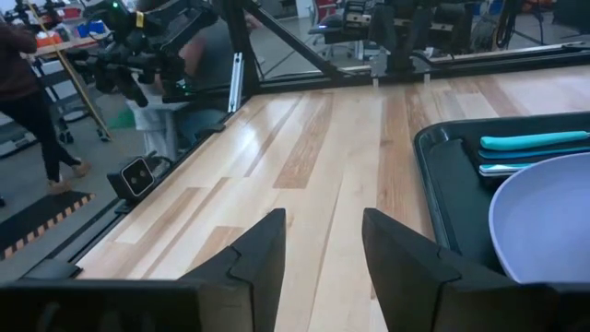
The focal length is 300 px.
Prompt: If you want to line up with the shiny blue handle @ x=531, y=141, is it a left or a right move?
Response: Right.

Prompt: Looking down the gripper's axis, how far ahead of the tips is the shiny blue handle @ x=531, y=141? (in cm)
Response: 25.7 centimeters.

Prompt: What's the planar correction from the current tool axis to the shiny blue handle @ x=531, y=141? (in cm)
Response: 27.8 centimeters right and 4.0 centimeters down.

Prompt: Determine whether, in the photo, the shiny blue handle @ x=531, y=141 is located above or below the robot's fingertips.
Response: Above.

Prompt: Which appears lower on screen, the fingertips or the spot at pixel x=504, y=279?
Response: The spot at pixel x=504, y=279.

